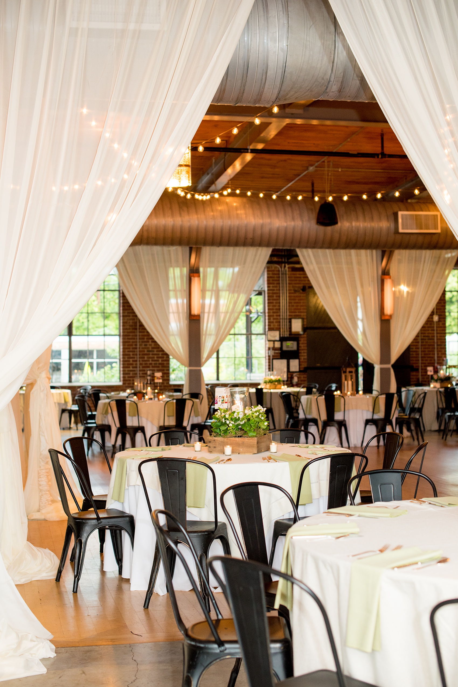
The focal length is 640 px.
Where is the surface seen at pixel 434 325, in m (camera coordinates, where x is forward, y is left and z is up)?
(16.36, -5.30, 0.48)

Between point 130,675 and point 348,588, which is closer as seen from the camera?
point 348,588

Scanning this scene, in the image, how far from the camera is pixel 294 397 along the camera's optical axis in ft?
40.3

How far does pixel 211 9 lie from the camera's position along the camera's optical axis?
367cm

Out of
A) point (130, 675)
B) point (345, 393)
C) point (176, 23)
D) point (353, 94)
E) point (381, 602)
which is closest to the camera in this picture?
point (381, 602)

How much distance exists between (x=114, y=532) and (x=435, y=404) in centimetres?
990

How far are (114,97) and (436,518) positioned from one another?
2.77m

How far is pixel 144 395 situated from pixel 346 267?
14.4ft

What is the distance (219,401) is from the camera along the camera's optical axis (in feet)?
16.0

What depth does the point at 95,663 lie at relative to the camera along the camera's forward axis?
3186 mm

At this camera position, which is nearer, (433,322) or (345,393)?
(345,393)

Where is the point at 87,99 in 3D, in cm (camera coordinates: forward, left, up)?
(357, 80, 137)

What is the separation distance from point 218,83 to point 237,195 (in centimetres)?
647

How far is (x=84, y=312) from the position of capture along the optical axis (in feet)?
51.5

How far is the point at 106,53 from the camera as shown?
11.8ft

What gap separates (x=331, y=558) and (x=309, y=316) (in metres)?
13.7

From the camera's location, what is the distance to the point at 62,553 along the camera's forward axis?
14.8 ft

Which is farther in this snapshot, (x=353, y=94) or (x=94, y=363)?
(x=94, y=363)

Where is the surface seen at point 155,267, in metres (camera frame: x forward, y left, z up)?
(11.38, 1.32, 1.35)

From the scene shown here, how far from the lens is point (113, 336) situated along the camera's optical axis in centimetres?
1571

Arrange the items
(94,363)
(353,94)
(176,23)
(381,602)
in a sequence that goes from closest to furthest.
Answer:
1. (381,602)
2. (176,23)
3. (353,94)
4. (94,363)

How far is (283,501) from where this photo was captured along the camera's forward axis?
4.21 metres

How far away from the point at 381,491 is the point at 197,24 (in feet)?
9.58
